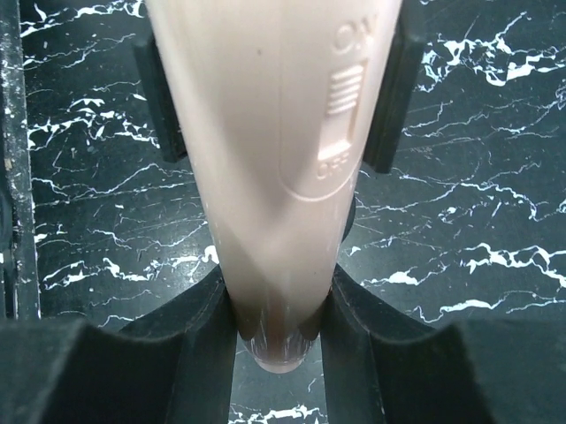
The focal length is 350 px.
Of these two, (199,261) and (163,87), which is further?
(199,261)

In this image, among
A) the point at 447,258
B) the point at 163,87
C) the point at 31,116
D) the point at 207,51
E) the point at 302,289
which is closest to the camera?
the point at 207,51

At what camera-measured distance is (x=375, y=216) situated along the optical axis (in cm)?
34.4

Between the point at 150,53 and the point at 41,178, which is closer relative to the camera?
the point at 150,53

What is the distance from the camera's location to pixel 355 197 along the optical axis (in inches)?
13.67

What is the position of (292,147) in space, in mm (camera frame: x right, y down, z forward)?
(2, -13, 66)

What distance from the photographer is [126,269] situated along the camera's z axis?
1.124 ft

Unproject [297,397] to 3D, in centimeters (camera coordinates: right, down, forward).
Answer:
(0.2, 3.2, 6.0)

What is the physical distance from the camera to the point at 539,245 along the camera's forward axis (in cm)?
33.8

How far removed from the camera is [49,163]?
1.174ft

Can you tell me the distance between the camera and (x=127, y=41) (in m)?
0.373

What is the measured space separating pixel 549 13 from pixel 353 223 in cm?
31.1

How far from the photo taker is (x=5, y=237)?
355 mm

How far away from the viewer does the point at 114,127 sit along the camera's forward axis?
36.1cm

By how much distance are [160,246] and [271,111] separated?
12.34 inches

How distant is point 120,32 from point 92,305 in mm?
291

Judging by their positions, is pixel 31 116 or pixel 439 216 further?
pixel 31 116

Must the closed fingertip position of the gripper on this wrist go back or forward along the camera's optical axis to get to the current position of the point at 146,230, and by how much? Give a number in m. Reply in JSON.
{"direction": "forward", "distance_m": 0.198}

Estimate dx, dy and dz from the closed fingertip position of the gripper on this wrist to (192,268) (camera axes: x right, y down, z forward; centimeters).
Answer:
(-8.8, 3.3, 19.2)

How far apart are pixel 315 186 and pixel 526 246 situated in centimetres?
35.3

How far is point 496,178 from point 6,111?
0.522 m

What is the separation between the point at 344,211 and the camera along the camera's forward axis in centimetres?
8.8

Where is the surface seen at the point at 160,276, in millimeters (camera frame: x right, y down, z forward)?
(-121, 60, 341)

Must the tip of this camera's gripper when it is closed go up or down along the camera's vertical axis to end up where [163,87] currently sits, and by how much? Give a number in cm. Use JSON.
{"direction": "up", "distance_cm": 4.7}

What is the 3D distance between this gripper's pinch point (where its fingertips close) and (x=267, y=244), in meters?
0.067

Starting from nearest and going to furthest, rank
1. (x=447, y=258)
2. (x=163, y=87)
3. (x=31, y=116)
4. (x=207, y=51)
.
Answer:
1. (x=207, y=51)
2. (x=163, y=87)
3. (x=447, y=258)
4. (x=31, y=116)

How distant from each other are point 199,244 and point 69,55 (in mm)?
254
